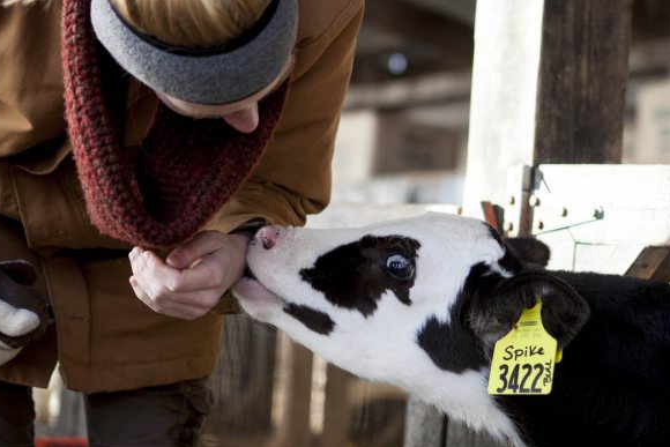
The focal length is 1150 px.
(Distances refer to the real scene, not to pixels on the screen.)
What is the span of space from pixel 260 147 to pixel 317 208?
0.47 metres

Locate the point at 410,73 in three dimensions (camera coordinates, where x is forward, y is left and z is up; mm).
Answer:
(11957, -791, 1570)

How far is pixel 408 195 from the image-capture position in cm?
730

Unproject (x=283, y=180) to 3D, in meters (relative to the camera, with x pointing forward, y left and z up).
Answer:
(2.21, 0.10, 0.08)

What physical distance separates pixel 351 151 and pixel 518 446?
7.01m

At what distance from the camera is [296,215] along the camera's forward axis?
2.24 metres

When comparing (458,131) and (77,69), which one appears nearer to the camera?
(77,69)

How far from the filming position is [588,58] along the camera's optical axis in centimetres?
263

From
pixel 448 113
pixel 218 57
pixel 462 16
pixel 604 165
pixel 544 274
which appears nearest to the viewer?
pixel 218 57

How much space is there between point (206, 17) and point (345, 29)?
659 mm

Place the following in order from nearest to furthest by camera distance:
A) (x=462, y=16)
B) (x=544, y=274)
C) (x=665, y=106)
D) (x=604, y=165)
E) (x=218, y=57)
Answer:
(x=218, y=57) → (x=544, y=274) → (x=604, y=165) → (x=665, y=106) → (x=462, y=16)

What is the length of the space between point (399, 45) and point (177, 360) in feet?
30.7

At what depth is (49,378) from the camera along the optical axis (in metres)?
2.00

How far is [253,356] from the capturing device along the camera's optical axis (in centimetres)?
571

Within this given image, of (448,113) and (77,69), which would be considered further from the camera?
(448,113)

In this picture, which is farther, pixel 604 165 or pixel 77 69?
pixel 604 165

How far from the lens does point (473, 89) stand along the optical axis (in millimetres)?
2802

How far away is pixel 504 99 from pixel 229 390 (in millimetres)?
3207

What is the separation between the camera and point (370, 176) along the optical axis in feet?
28.8

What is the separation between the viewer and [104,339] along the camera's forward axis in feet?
6.77

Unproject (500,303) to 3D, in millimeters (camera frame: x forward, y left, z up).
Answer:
(1934, -281, -135)

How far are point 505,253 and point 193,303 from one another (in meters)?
0.60

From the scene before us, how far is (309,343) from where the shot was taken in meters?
2.08
